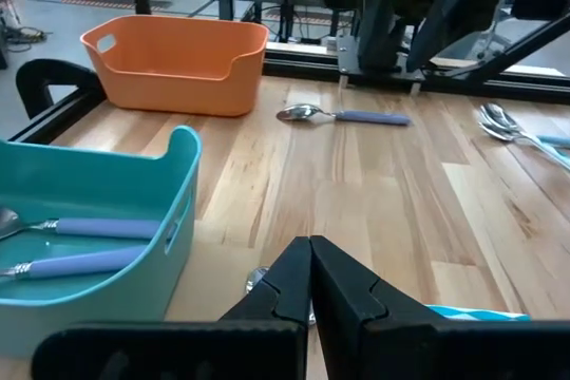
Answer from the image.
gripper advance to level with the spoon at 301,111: 0.34 metres
